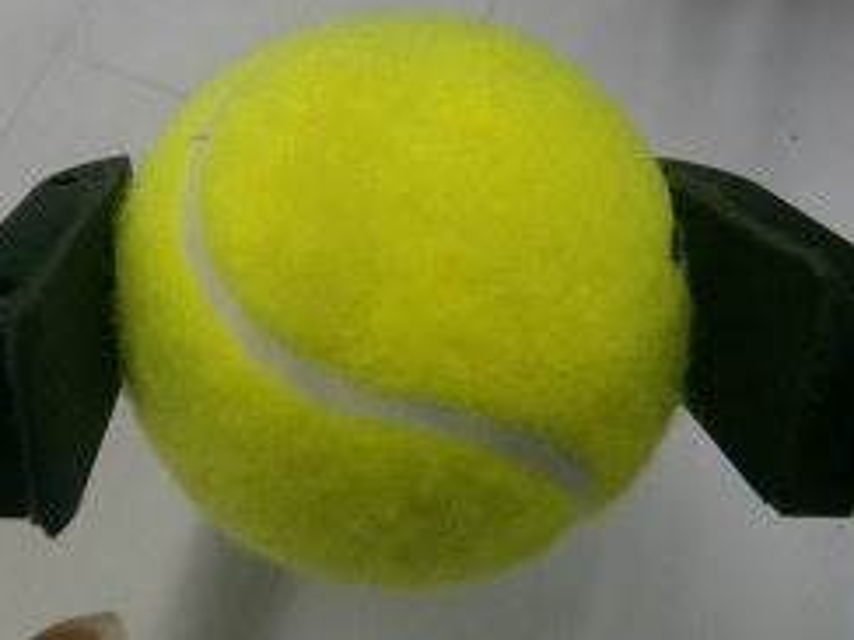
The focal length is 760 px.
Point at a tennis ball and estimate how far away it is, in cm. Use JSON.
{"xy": [404, 299], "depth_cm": 7.9}
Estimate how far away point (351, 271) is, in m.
0.080
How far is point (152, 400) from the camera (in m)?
0.091
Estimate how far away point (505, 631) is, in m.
0.142
